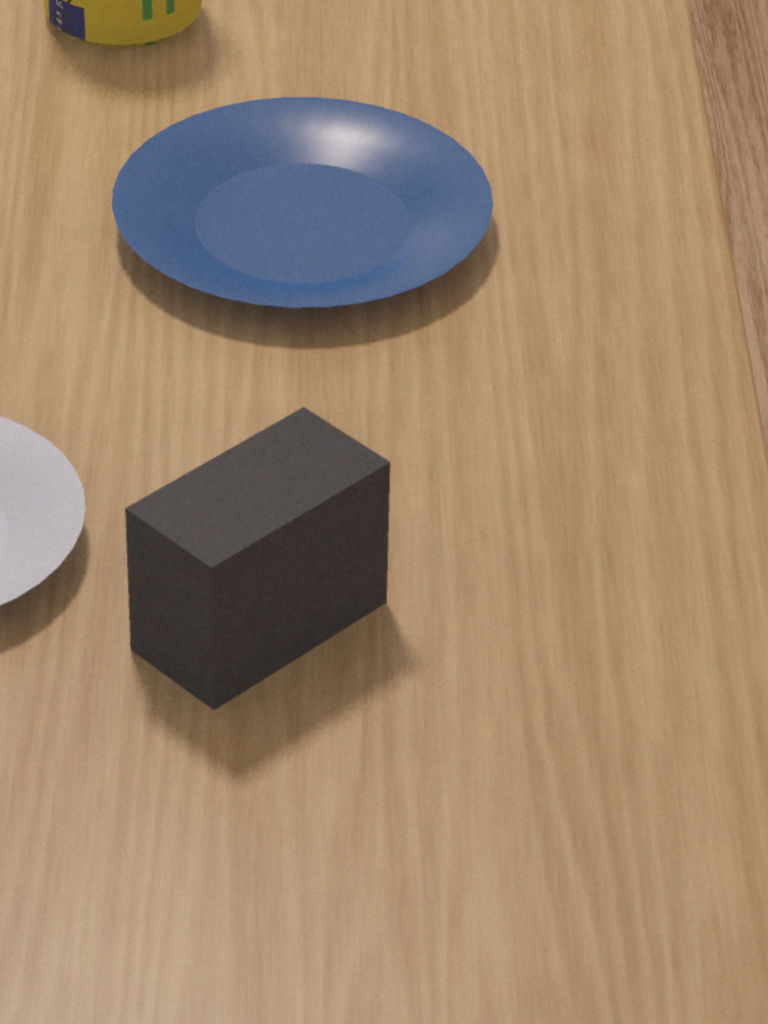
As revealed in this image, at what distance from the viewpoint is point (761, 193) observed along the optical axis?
284.0 centimetres

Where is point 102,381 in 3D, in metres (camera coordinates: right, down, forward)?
(-0.130, -0.060, 1.533)

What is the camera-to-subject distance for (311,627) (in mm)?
1382

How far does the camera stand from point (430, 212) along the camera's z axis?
1633 millimetres

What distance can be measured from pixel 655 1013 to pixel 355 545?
0.822ft

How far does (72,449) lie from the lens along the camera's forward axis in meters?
1.493

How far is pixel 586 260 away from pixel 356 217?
0.116 metres

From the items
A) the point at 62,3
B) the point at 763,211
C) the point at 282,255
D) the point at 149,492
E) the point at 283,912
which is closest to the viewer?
the point at 283,912

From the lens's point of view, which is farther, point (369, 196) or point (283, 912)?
point (369, 196)

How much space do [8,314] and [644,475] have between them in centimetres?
31.6

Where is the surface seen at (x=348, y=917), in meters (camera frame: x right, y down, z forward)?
(-0.014, 0.155, 1.269)

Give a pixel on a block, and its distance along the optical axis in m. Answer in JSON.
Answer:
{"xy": [257, 556], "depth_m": 1.330}

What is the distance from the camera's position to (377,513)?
1.377 meters

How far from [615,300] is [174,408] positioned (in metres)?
0.226

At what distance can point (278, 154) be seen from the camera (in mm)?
1675

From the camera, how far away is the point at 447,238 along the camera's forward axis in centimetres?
160.7

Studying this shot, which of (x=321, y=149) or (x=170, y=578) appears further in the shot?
(x=321, y=149)

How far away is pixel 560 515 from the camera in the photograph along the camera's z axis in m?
1.463
